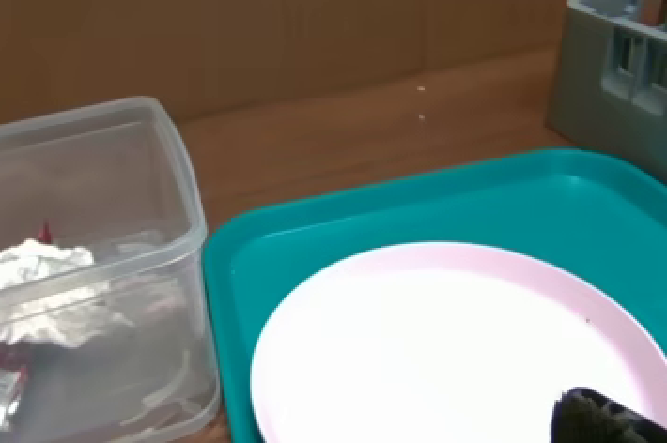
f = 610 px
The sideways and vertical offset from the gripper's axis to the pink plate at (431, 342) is 8.6 cm to the right and 13.1 cm down.
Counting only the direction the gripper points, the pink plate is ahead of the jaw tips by 17.5 cm.
